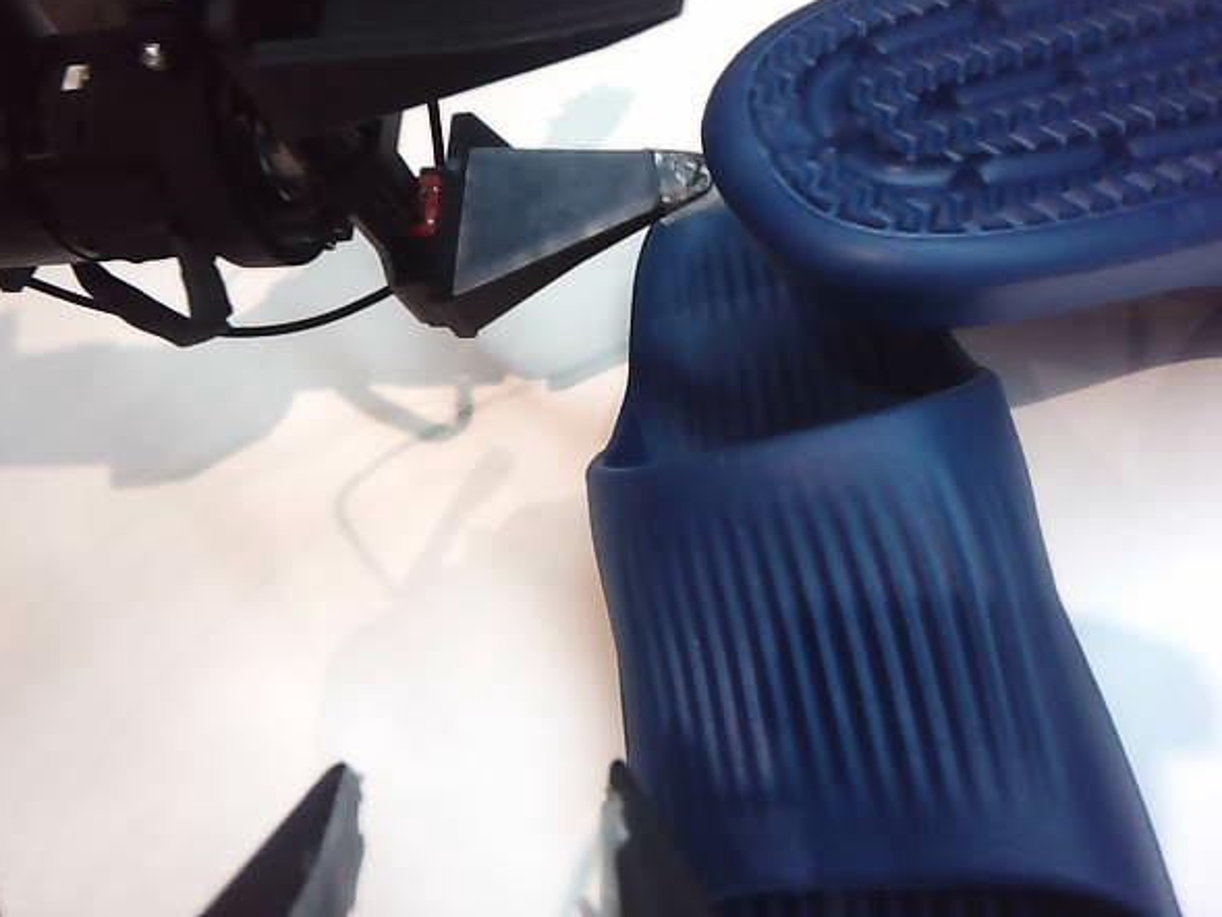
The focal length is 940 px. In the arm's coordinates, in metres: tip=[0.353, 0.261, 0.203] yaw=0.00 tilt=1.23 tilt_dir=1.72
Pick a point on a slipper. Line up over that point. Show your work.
Slipper: pixel (870, 725)
Going straight down, the gripper lands: below the image
Gap right in the image: about 0.028 m
Gap up in the image: about 0.037 m
Image right, in the arm's axes = (cos(yaw), sin(yaw)) = (cos(0.00), sin(0.00)) = (1.000, 0.000)
Image up, in the arm's axes = (-sin(yaw), cos(yaw)) = (0.000, 1.000)
Move = gap right * image right + gap up * image up = 0.028 * (1.000, 0.000) + 0.037 * (0.000, 1.000) = (0.028, 0.037) m
Target = tip + move = (0.353, 0.261) + (0.028, 0.037) = (0.381, 0.298) m
Distance to move = sqrt(0.028^2 + 0.037^2) = 0.046 m
Lined up already (within 0.02 m)? 0.046 >= 0.02, so no
